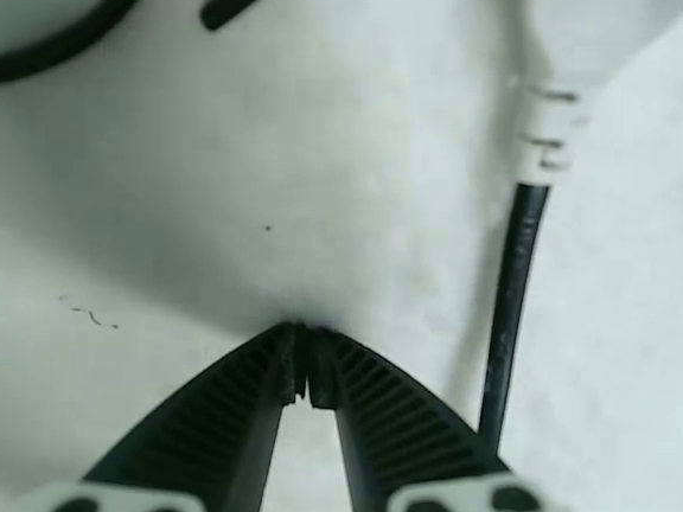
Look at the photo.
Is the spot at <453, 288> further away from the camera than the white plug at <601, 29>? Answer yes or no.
Yes
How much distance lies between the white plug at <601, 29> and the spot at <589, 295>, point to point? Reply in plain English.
Straight-line distance, the white plug at <601, 29> to the spot at <589, 295>: 0.076 m.
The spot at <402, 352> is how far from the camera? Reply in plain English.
Seen from the camera, the spot at <402, 352> lies at a depth of 0.173 m.
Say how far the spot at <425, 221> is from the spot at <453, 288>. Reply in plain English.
The 3D distance between the spot at <425, 221> and the spot at <453, 288> comes to 0.025 m.
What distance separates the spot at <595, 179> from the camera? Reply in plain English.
From where the picture was taken, the spot at <595, 179> is about 0.133 m away.
